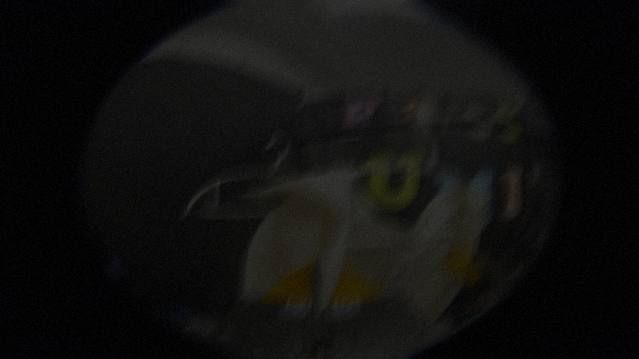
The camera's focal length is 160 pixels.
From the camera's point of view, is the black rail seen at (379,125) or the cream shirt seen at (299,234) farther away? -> The black rail
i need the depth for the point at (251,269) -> 138 mm
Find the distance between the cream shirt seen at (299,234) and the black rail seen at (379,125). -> 224 mm
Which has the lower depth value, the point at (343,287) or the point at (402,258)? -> The point at (343,287)
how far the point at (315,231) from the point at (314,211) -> 24 mm
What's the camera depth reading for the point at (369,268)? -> 172 mm
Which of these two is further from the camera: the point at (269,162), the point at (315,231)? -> The point at (269,162)
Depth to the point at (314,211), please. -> 155 mm
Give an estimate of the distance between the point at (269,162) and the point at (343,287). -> 1029 mm
